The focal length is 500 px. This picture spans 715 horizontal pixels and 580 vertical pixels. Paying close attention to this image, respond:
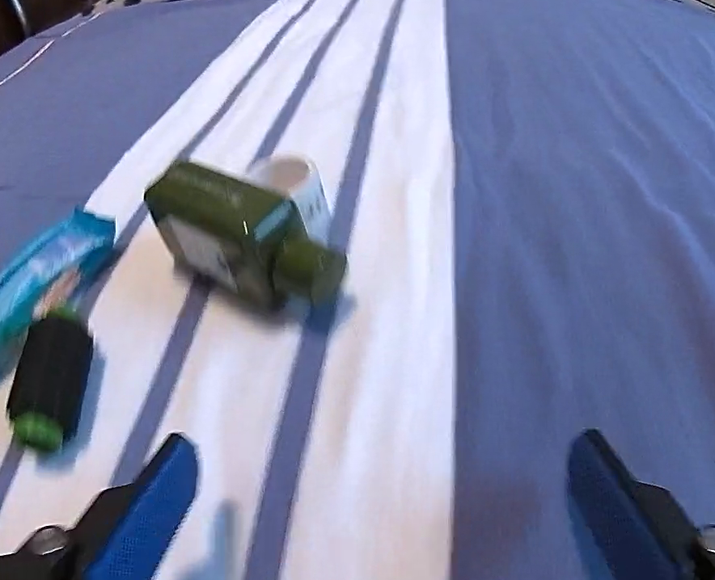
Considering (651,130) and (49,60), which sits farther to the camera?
(49,60)

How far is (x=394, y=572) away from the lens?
108 millimetres

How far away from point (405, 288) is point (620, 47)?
1.177 feet

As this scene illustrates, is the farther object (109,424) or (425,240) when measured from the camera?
(425,240)

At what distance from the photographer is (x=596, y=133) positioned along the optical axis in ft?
0.814

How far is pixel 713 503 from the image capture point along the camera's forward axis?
10.3 cm

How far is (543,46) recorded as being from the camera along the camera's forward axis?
0.352 m

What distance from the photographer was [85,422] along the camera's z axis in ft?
0.495

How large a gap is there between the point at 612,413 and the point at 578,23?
43.3 cm

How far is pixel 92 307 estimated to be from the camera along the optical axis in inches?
7.50

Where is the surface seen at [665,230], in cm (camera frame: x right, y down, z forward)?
(13.3, -2.7, 18.5)

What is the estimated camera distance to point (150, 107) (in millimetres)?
335

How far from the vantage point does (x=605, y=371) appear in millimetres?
141

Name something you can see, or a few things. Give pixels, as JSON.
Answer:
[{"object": "white cup", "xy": [294, 182]}]

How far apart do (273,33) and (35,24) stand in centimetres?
127.5

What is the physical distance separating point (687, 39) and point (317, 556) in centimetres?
59.1

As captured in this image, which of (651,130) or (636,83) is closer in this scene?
(651,130)

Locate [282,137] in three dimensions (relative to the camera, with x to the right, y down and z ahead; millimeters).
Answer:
(-42, -86, 269)
